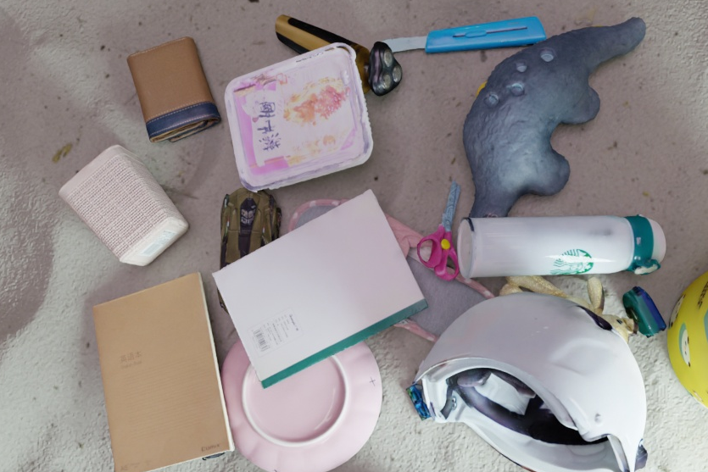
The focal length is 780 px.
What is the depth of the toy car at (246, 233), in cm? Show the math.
Opposite edges: (238, 188), (238, 259)
Actual size parallel to the image plane ~ 8.4 cm
Size in the image = 259 - 188 = 71 px
Distance from the camera = focal length * actual size / size in the image = 780 * 8.4 / 71 = 92.3 cm
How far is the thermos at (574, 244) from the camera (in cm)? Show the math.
Opposite edges: (455, 247), (666, 244)
Actual size parallel to the image plane ~ 23.2 cm
Size in the image = sqrt((666 - 455)**2 + (247 - 244)**2) = 211 px
Distance from the camera = focal length * actual size / size in the image = 780 * 23.2 / 211 = 85.8 cm
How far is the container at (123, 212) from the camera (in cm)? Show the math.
Opposite edges: (86, 165), (165, 250)
Actual size parallel to the image plane ~ 13.7 cm
Size in the image = sqrt((165 - 86)**2 + (250 - 165)**2) = 116 px
Distance from the camera = focal length * actual size / size in the image = 780 * 13.7 / 116 = 92.1 cm
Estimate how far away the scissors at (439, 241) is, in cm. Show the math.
Opposite edges: (453, 180), (451, 280)
Actual size parallel to the image plane ~ 11.5 cm
Size in the image = sqrt((453 - 451)**2 + (280 - 180)**2) = 100 px
Distance from the camera = focal length * actual size / size in the image = 780 * 11.5 / 100 = 89.7 cm
